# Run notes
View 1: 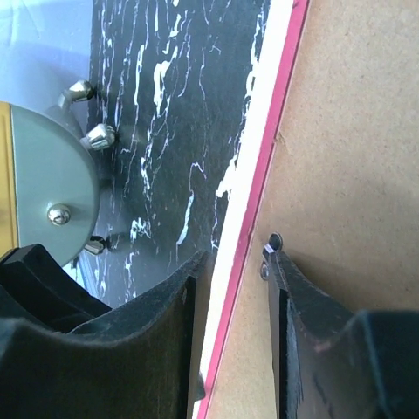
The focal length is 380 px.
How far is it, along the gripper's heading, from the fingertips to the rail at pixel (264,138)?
43 mm.
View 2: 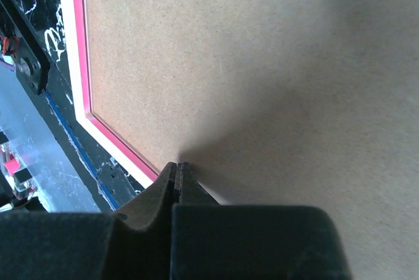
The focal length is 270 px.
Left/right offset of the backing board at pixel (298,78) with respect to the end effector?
Right: 42 mm.
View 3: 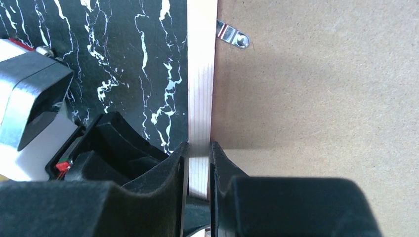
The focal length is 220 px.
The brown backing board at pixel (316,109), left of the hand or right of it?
Right.
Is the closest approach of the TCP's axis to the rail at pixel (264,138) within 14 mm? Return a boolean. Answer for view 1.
False
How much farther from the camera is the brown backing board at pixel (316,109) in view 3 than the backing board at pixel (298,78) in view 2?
138 mm.
